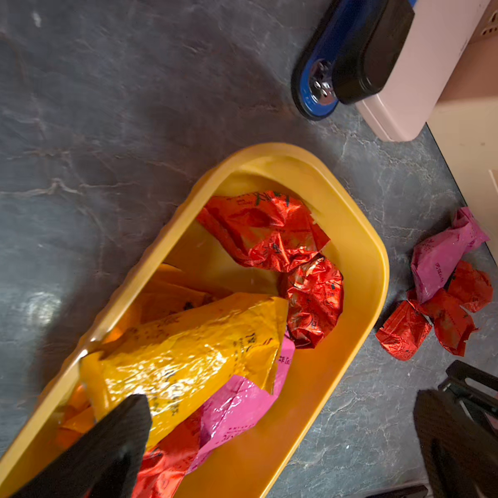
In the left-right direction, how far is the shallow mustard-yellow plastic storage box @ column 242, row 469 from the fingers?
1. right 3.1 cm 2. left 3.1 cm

2

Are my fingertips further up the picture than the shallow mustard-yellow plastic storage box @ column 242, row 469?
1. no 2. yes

2

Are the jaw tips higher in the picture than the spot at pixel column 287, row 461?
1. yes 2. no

1

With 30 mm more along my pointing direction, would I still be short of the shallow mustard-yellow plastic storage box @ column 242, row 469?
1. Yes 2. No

1

